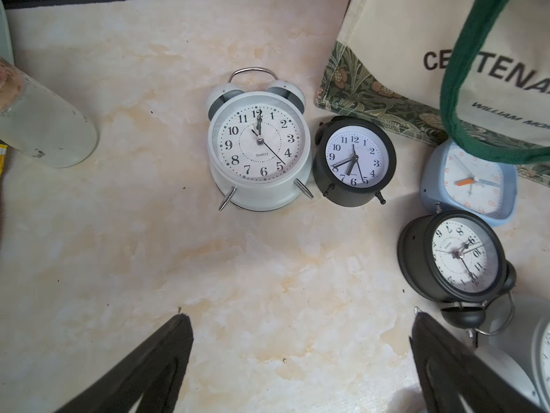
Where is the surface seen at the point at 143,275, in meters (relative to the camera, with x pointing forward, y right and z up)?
(0.245, -0.128, -0.063)

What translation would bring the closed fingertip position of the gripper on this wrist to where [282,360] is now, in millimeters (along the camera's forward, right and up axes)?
(127, -2, -89)

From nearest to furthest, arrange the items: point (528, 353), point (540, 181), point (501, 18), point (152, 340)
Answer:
point (152, 340) → point (501, 18) → point (528, 353) → point (540, 181)

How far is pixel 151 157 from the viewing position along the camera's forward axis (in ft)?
0.910

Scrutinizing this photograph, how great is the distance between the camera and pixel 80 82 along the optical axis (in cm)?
30.2

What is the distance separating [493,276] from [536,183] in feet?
0.592

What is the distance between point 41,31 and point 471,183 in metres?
0.563

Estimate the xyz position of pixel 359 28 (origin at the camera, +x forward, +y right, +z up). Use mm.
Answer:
(183, 72, 140)

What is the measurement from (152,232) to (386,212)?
0.852 ft

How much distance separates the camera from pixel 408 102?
229 mm

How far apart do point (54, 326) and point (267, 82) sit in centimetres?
32.8

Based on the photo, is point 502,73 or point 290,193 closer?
point 502,73

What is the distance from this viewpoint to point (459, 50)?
14.0cm

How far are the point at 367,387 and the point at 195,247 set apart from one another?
212mm

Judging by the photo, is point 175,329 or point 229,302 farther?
point 229,302

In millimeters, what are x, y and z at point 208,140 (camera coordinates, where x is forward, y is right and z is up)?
(224, -61, 59)

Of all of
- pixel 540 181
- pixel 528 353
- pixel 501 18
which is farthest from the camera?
pixel 540 181

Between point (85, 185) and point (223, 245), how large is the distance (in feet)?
0.529

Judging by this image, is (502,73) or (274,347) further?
(274,347)

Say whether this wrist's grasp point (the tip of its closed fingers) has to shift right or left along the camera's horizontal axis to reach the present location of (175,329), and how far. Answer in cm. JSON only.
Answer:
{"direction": "left", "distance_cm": 4.8}

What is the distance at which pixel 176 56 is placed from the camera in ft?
1.035

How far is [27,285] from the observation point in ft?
0.797

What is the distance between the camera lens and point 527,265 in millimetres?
245

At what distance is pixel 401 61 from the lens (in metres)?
0.190

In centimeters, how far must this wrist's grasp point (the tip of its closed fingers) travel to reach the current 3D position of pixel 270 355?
15.5

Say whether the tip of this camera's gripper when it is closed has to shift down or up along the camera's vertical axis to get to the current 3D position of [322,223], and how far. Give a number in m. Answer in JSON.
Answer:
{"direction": "up", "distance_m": 0.030}

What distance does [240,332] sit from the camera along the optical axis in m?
0.230
